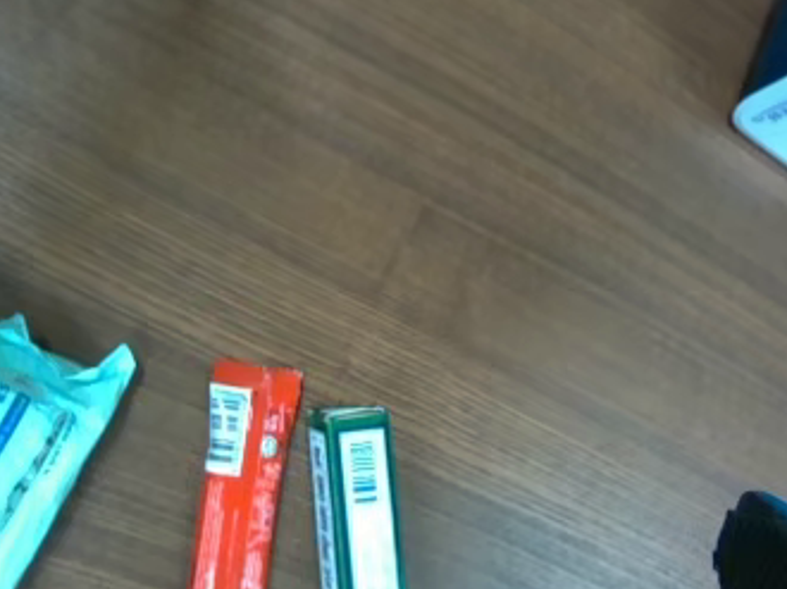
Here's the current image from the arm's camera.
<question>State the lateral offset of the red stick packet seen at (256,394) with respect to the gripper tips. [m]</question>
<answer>0.032 m to the left.</answer>
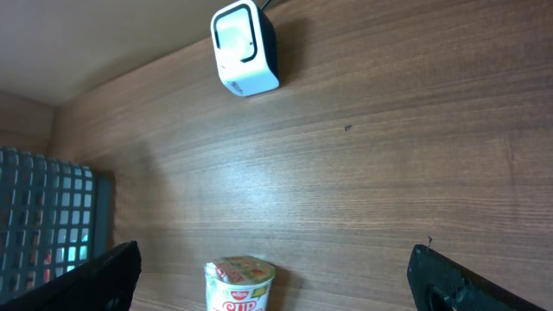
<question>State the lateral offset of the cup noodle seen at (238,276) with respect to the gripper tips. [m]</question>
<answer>0.047 m to the left.</answer>
